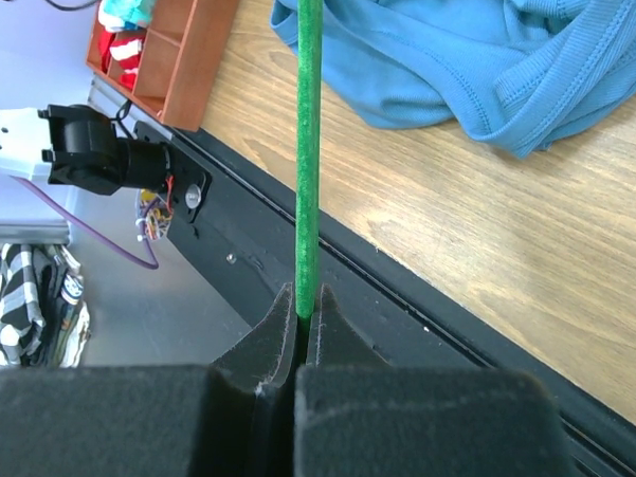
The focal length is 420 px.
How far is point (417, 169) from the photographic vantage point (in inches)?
12.96

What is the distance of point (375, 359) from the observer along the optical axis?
8.1 cm

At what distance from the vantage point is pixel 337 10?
0.322 metres

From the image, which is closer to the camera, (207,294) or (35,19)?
(207,294)

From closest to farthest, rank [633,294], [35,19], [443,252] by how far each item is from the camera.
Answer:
[633,294], [443,252], [35,19]

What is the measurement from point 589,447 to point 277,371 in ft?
0.907

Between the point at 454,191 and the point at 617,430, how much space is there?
183mm

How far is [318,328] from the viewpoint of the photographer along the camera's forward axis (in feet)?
0.330

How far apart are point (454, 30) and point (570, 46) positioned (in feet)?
0.282

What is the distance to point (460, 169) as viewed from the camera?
30.6cm

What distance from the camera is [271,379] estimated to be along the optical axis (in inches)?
2.76

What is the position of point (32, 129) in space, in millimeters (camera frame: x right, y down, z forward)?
(-287, -109, 418)

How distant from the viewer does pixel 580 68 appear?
21.5 cm

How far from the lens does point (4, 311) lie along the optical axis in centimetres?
66.2

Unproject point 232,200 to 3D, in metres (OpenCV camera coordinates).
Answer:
(-0.098, -0.044, 0.479)

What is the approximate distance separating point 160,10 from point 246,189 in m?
0.251

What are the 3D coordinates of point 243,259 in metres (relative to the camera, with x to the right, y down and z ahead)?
(-0.082, 0.023, 0.463)

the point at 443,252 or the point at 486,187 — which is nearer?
the point at 486,187

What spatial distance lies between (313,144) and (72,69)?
0.750 meters

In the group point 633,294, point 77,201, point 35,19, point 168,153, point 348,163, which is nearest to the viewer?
point 633,294

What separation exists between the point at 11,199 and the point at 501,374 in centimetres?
88.1

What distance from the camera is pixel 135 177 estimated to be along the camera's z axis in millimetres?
515

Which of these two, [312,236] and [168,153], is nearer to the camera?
[312,236]
